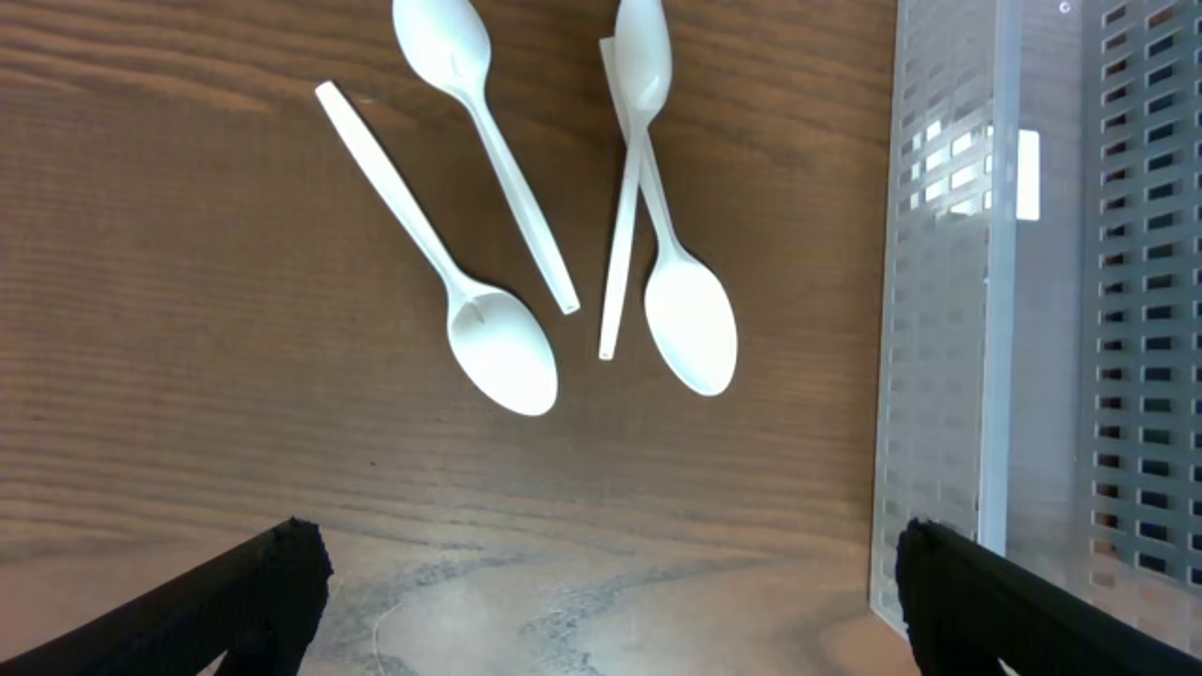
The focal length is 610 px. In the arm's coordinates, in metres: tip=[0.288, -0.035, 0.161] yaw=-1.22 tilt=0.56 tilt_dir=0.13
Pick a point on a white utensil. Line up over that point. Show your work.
White utensil: pixel (494, 331)
Where the gripper would land: (547, 449)
Gap right in the picture: about -0.024 m
Gap up in the picture: about 0.049 m
Picture right, in the arm's axes = (cos(yaw), sin(yaw)) = (cos(-1.22), sin(-1.22)) = (0.344, -0.939)
Picture up, in the arm's axes = (-sin(yaw), cos(yaw)) = (0.939, 0.344)
Move = gap right * picture right + gap up * picture up = -0.024 * (0.344, -0.939) + 0.049 * (0.939, 0.344) = (0.038, 0.039) m
Target = tip + move = (0.288, -0.035) + (0.038, 0.039) = (0.326, 0.004) m
Length of the move = sqrt(0.038^2 + 0.039^2) = 0.054 m
Lined up before moving (within 0.02 m)? 0.054 >= 0.02, so no
